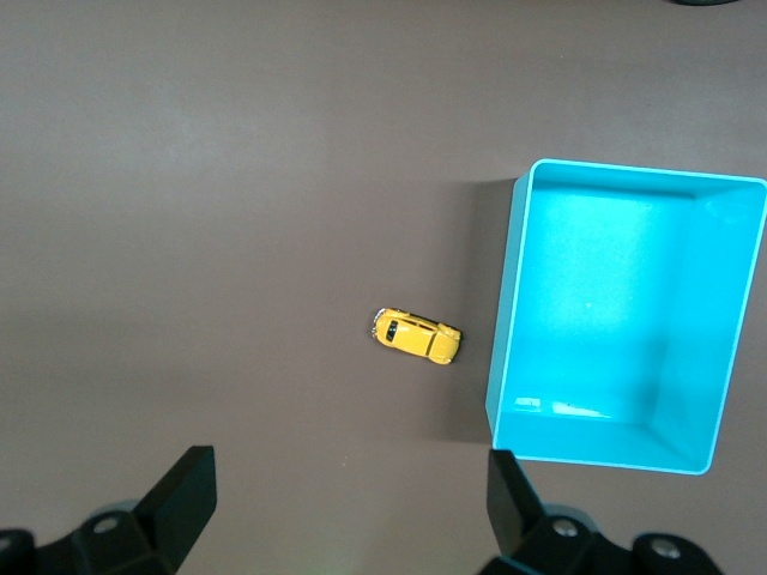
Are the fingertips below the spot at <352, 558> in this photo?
No.

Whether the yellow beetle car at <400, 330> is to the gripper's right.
Yes

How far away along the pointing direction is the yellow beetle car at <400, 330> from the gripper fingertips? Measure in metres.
That'd be 0.392 metres.

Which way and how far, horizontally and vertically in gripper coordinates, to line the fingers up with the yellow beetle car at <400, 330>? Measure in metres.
Move 0.032 metres right and 0.035 metres down.

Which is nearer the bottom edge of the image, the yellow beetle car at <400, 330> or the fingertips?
The fingertips are closer to the bottom edge than the yellow beetle car at <400, 330>.

